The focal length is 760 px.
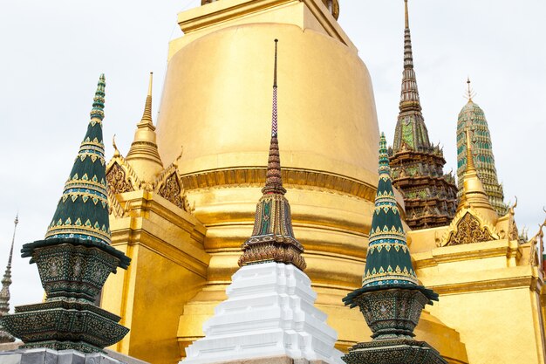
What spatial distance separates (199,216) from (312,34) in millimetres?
3877

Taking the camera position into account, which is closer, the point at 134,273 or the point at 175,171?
the point at 134,273

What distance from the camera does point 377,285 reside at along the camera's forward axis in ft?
14.8

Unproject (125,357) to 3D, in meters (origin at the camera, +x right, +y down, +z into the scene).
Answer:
(-1.07, 1.27, 5.48)

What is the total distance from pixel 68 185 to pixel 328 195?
259 inches

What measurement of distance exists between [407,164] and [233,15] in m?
9.95

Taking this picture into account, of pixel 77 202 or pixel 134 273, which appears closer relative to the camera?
pixel 77 202

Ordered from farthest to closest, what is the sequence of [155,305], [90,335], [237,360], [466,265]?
[466,265] > [155,305] > [237,360] > [90,335]

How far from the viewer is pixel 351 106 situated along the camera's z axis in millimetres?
11984

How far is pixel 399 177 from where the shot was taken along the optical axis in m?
21.0

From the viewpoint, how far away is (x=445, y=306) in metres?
10.0

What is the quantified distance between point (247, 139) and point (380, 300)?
661 centimetres

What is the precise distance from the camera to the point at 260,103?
11.2 meters

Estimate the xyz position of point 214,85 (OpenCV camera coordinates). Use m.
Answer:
(-0.90, -1.47, 11.59)

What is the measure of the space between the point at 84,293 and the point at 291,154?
22.1 ft

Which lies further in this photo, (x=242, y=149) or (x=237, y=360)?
(x=242, y=149)

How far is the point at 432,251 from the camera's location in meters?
10.4

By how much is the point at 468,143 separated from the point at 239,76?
3711 mm

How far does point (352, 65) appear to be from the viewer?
12.5 meters

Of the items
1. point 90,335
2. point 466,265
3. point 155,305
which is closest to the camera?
point 90,335

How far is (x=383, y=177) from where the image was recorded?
195 inches

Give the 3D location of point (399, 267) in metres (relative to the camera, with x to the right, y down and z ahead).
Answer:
(0.75, 0.51, 4.53)

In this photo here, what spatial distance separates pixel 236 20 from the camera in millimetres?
12828
